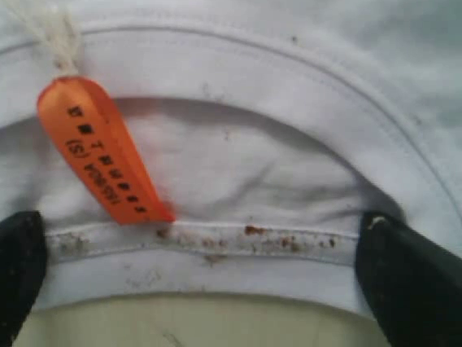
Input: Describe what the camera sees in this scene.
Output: A close view shows a white piece of clothing with brown stains along a seam near its neckline. An orange tag with dark printing lies on the fabric, and the dark tips of a gripper show at the left and right edges. A pale surface is visible at the bottom.
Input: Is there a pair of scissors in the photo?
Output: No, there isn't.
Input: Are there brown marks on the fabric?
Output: Yes, there are brown marks scattered on the white fabric.
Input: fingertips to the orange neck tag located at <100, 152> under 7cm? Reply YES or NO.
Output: YES
